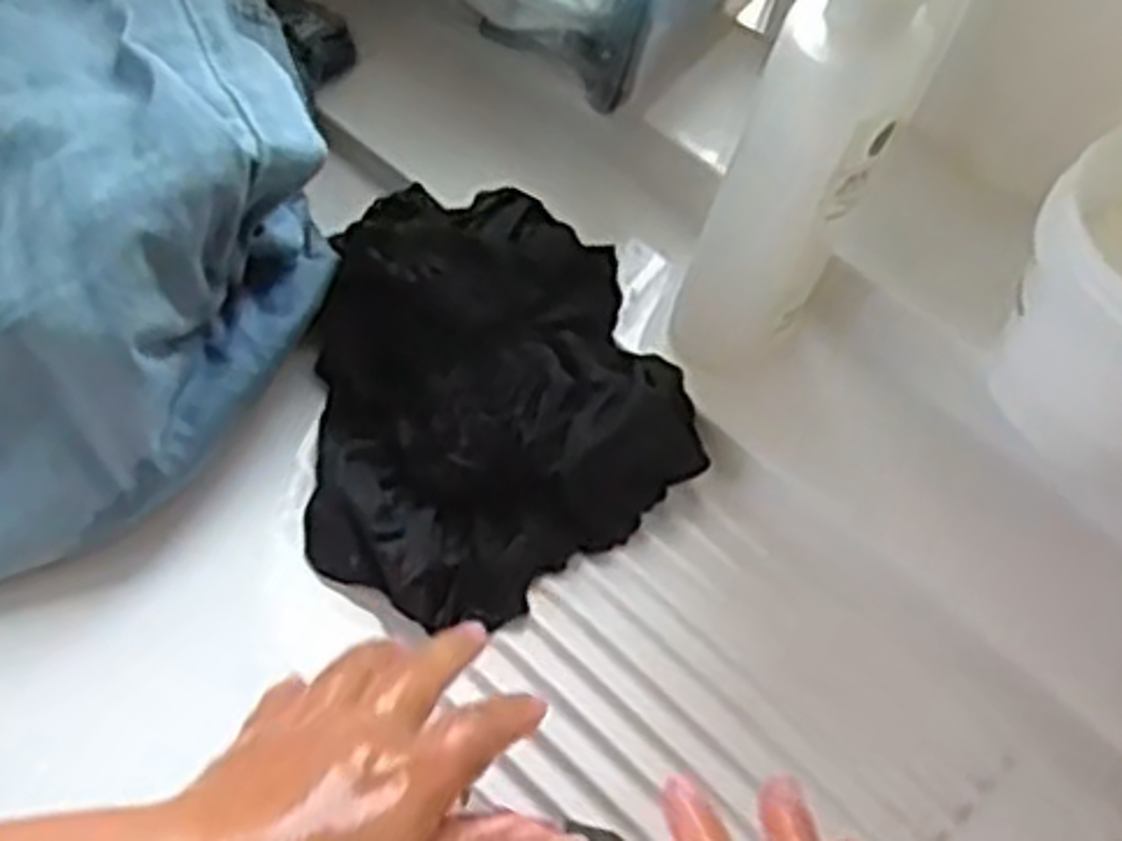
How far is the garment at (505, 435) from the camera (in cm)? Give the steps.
Edges: (505, 186), (505, 627)
Actual size ≈ 19.0 cm
Size in pixels = 627 − 186 = 441 px
Focal length ≈ 1360 px
Distance from the camera = focal length × actual size ÷ size in pixels = 1360 × 19.0 ÷ 441 = 58.6 cm
